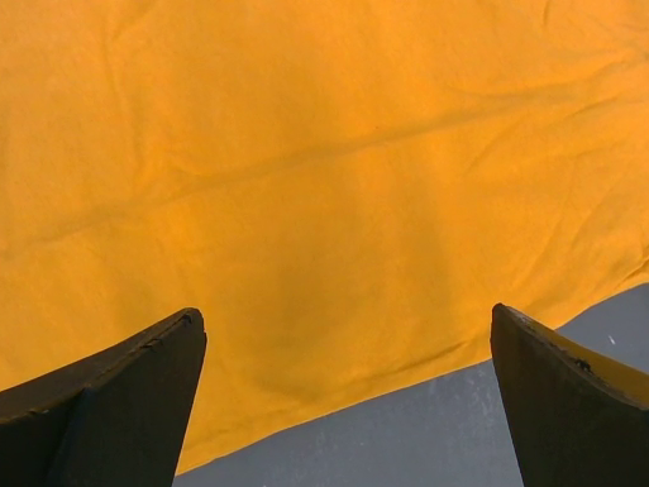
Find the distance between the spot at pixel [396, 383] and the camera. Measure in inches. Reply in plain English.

Estimated at 8.7 inches.

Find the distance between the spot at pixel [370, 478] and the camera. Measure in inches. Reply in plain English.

Estimated at 8.6 inches.

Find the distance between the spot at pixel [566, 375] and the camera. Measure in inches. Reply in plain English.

Estimated at 3.7 inches.

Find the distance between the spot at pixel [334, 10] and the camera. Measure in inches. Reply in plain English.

Estimated at 8.9 inches.

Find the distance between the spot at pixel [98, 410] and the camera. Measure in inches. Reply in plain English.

Estimated at 3.5 inches.

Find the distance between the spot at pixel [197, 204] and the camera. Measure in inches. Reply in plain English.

Estimated at 8.5 inches.

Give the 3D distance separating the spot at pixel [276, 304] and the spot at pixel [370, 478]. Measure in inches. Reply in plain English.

Around 3.5 inches.

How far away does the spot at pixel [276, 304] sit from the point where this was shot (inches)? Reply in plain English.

8.6 inches, roughly.

